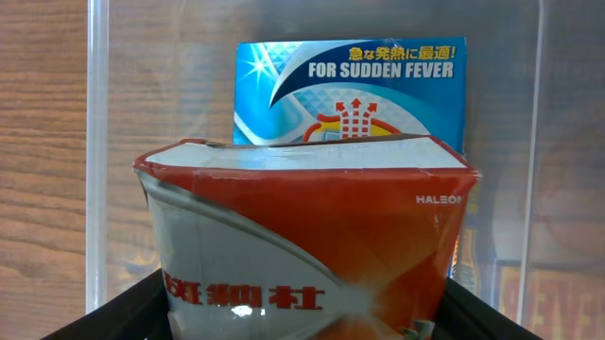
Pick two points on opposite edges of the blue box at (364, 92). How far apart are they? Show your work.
True size ≈ 10.2 cm
Edge pixels: (236, 89), (464, 95)
Size in the image = √((464 - 236)² + (95 - 89)²) = 228 px
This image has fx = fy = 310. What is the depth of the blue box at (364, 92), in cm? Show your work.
Distance from the camera = focal length × true size / size in the image = 310 × 10.2 / 228 = 13.9 cm
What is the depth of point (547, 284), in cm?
15.9
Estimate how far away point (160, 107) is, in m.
0.185
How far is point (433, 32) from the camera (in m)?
0.161
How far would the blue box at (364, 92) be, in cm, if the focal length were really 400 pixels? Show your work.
Distance from the camera = focal length × true size / size in the image = 400 × 10.2 / 228 = 17.9 cm
